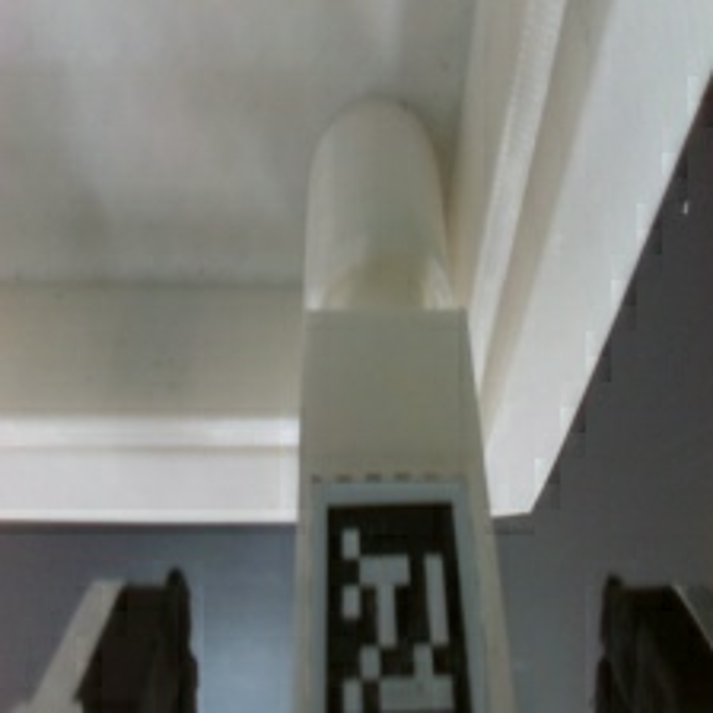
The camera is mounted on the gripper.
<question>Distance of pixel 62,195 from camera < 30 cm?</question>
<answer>Yes</answer>
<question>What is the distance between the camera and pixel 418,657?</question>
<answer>7.2 cm</answer>
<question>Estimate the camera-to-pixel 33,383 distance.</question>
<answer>12.7 cm</answer>
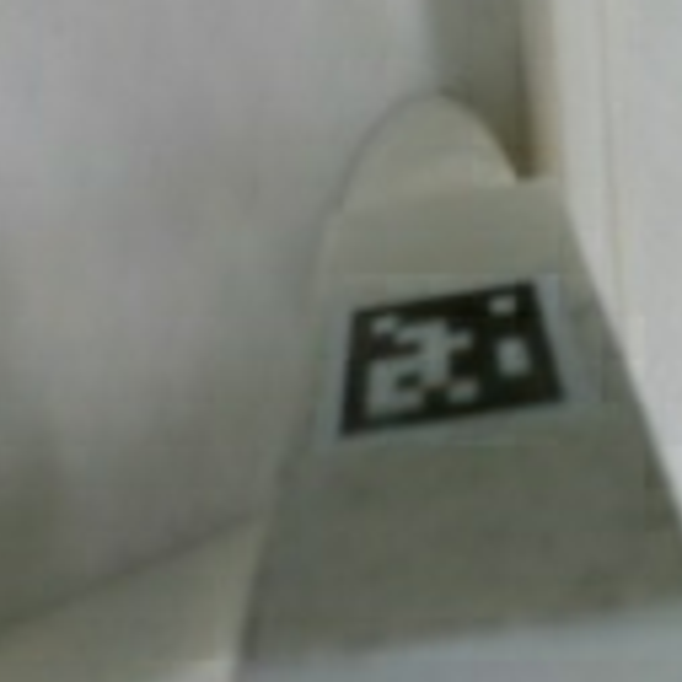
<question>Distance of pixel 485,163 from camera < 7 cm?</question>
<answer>No</answer>
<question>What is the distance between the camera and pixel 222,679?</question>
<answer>13.1 cm</answer>
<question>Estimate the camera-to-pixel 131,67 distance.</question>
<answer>14.3 cm</answer>
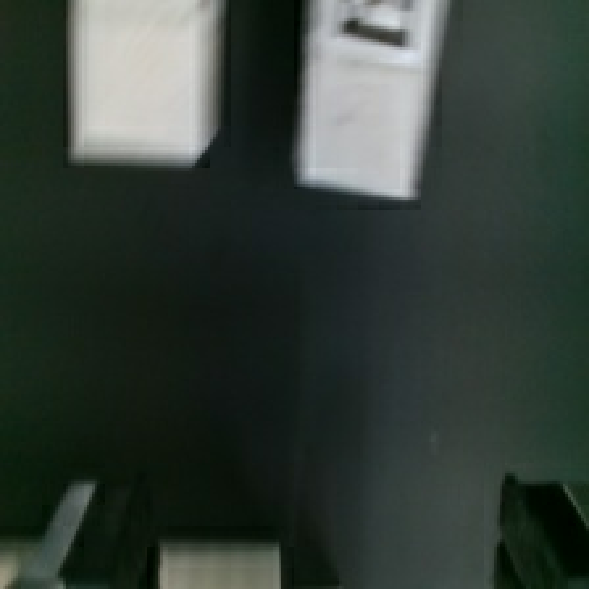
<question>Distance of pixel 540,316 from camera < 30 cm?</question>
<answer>Yes</answer>
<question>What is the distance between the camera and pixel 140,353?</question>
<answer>14.4 cm</answer>
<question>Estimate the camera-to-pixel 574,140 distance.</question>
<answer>14.5 cm</answer>
